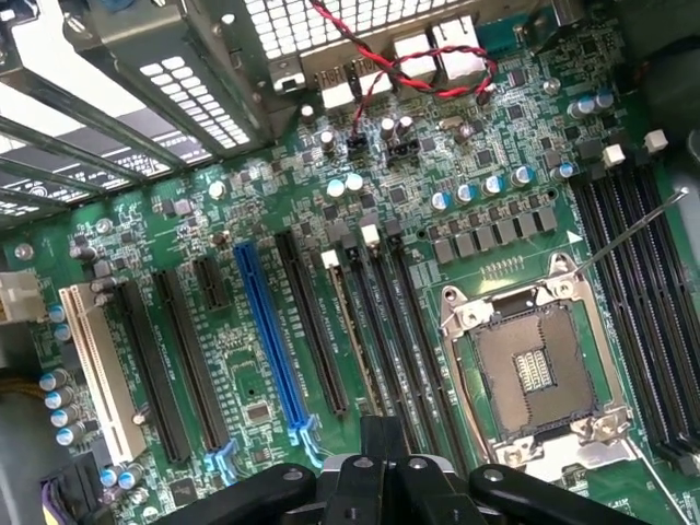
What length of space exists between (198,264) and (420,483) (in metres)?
0.148

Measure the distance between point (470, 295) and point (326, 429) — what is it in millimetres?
96

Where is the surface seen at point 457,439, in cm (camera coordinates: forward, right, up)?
(20.8, 5.3, -8.3)

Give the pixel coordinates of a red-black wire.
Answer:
[411,81]

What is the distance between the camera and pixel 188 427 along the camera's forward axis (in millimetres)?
211

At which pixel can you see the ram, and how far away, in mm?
(356, 341), 208 mm

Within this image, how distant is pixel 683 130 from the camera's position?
195 millimetres

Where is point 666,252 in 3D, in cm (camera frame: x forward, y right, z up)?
(20.4, 15.2, 0.7)

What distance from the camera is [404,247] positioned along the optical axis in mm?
210

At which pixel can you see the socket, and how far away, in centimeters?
(536, 372), 21.0 centimeters

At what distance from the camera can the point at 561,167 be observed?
20.1 cm

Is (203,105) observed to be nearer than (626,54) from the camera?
Yes

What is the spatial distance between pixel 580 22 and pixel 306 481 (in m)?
0.216

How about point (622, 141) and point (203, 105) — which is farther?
point (622, 141)

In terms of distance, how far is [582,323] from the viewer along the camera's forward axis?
0.688 ft

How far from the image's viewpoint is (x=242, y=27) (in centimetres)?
14.6

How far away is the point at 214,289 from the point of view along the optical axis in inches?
7.93

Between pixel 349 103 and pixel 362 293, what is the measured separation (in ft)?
0.290

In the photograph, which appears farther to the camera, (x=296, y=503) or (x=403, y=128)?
(x=403, y=128)

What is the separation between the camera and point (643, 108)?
0.209 m
